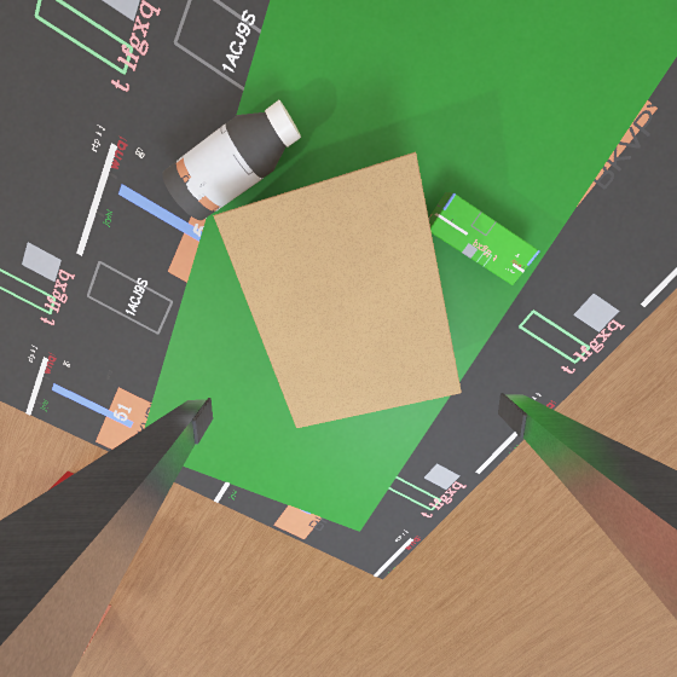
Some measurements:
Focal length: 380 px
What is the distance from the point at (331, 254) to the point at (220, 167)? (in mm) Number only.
110
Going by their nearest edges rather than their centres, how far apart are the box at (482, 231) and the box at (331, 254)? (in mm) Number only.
4
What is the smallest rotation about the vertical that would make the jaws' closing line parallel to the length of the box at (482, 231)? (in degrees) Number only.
30
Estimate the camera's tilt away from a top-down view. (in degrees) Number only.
23
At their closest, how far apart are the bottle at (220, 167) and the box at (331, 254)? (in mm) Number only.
8
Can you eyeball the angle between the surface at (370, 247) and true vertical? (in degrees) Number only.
90
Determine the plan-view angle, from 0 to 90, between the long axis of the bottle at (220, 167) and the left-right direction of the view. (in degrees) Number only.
31
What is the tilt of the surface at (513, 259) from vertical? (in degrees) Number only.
90
